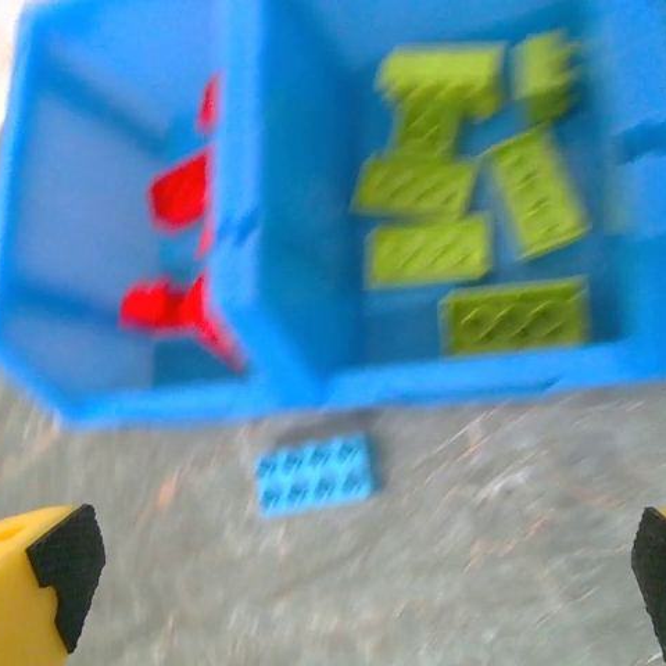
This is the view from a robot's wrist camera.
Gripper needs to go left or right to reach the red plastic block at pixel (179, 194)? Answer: Left
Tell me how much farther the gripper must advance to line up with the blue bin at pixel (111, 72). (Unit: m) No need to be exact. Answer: 0.30 metres
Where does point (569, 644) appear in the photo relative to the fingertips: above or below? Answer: Below
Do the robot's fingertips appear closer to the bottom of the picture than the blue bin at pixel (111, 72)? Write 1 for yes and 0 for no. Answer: 1
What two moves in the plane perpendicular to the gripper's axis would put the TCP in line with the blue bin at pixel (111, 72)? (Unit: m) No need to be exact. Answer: Left: 0.16 metres, up: 0.07 metres
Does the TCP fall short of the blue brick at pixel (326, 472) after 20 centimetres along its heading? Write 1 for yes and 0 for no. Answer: 0
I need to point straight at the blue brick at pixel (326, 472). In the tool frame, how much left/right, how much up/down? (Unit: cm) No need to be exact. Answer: Left: 2 centimetres, down: 12 centimetres
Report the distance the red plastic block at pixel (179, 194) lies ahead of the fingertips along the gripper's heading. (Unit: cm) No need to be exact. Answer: 29 centimetres
